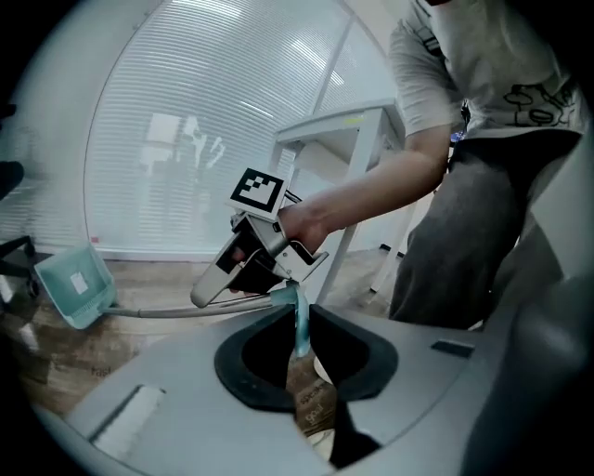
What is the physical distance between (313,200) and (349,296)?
807 millimetres

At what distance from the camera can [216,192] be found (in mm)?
620

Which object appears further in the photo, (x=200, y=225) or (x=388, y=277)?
(x=388, y=277)

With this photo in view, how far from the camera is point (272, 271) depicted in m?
0.17

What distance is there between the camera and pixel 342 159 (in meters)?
0.65

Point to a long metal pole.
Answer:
(167,312)

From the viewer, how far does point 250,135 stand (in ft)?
1.91

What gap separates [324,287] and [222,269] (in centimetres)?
27.7

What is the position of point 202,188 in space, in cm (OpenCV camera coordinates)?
(-45.7, -23.8, 57.0)

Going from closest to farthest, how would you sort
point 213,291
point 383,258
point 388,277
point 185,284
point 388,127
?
point 213,291
point 388,127
point 185,284
point 388,277
point 383,258

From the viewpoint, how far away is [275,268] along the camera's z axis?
0.17 meters

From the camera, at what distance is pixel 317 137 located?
45.5cm

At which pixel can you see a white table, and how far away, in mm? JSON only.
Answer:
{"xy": [343, 129], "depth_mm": 326}

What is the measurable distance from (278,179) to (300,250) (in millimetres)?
96

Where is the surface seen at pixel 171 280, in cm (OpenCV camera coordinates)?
(-57.6, 19.0, 48.9)

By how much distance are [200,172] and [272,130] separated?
0.42 meters

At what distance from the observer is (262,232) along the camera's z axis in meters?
0.15

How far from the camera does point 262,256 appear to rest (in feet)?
0.54

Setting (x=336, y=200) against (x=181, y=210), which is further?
(x=181, y=210)
